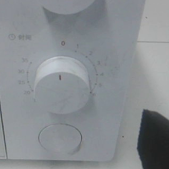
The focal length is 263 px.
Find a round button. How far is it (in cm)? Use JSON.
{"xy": [59, 137], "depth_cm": 22.4}
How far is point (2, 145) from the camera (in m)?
0.233
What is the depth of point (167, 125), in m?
0.100
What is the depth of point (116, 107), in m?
0.205
